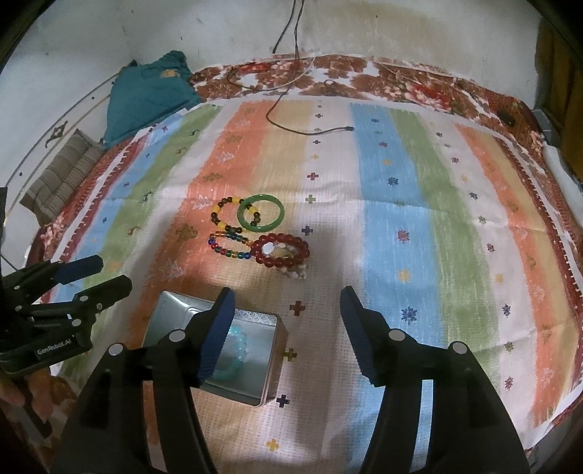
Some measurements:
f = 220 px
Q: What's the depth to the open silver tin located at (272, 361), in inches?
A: 7.1 in.
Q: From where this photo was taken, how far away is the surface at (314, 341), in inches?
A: 9.3 in.
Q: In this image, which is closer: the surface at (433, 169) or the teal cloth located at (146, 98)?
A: The surface at (433, 169).
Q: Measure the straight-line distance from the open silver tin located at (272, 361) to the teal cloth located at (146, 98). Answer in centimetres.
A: 92.2 cm.
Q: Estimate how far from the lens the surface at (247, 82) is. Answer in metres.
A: 0.665 m.
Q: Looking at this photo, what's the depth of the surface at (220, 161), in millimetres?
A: 430 mm.
